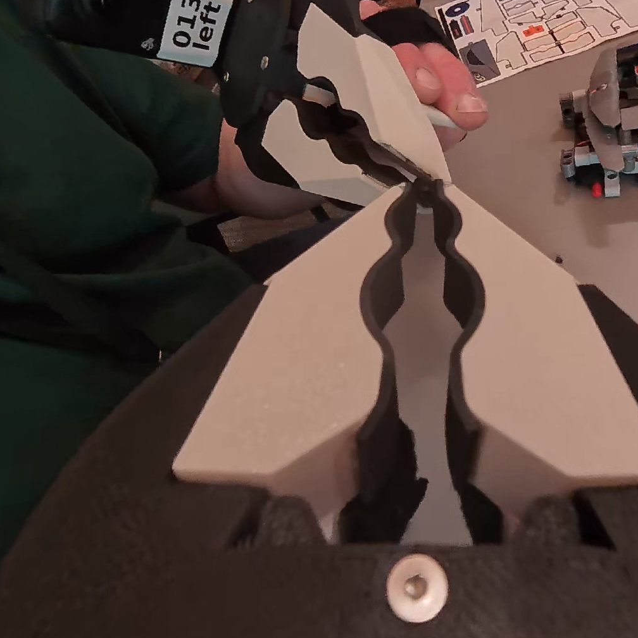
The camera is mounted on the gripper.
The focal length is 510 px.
Estimate the distance from the camera to the sticker sheet at 553,10.
36.4 cm
Estimate the distance from the camera to the spot at 65,280.
30.6 cm
Estimate the distance from the camera to the spot at 236,314.
9.3 cm
